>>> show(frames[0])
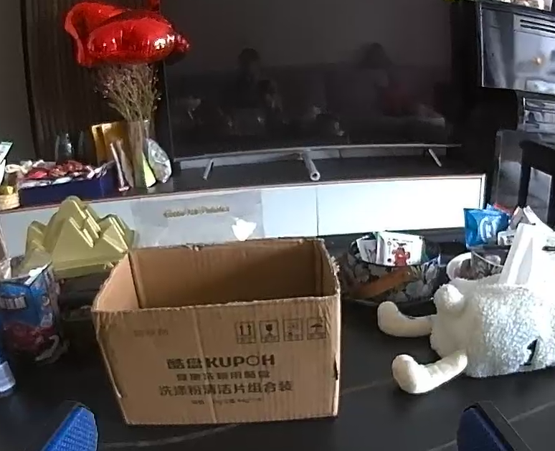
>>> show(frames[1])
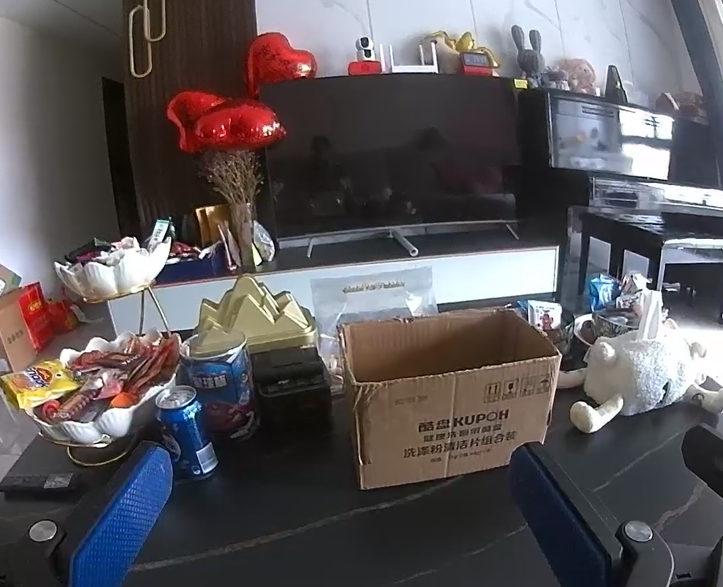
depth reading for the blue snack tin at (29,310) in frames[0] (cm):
51.5
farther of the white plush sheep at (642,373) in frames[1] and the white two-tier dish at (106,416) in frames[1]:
white plush sheep
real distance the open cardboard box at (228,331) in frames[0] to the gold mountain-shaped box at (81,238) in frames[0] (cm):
36.5
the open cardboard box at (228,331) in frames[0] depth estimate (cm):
38.9
